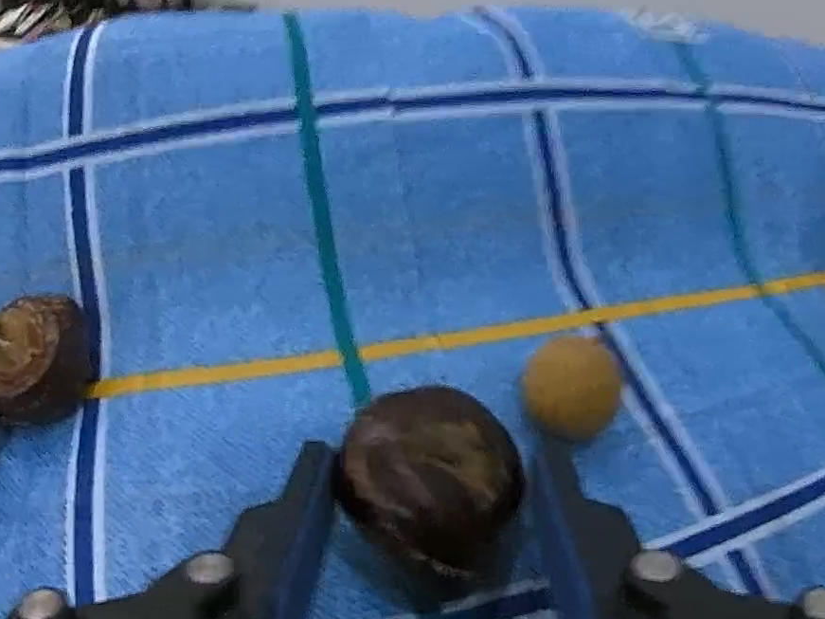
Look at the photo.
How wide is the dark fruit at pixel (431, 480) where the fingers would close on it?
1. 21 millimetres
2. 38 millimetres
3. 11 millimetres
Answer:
2
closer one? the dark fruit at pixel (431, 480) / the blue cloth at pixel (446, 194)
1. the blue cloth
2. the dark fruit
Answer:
2
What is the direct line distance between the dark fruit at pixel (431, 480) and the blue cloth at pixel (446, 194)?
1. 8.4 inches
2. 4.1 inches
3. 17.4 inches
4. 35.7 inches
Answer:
2
